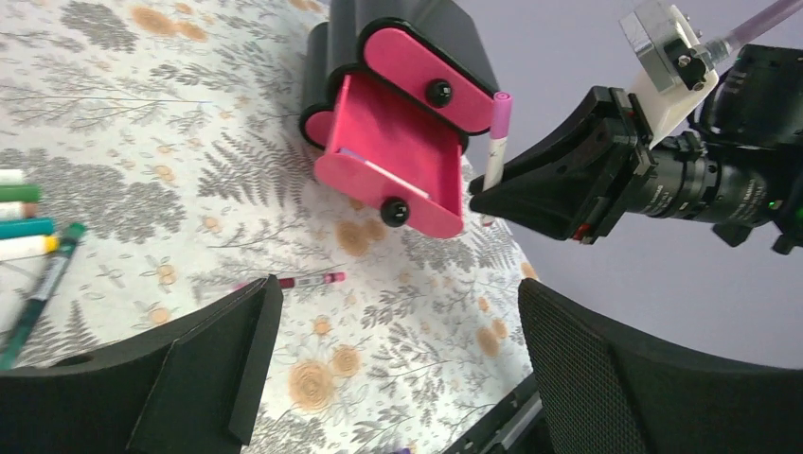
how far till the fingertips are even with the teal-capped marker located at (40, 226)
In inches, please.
The forward distance from the fingertips along the approach axis to the teal-capped marker located at (40, 226) is 3.4 inches.
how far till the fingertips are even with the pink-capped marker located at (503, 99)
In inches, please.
The forward distance from the fingertips along the approach axis to the pink-capped marker located at (503, 99) is 6.5 inches.
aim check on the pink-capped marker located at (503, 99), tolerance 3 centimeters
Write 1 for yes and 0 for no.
0
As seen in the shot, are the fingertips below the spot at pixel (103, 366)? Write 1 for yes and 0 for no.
0.
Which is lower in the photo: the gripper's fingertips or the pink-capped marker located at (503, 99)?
In the photo, the gripper's fingertips appear lower than the pink-capped marker located at (503, 99).
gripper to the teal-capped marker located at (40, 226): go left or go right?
The teal-capped marker located at (40, 226) lies to the gripper's left.
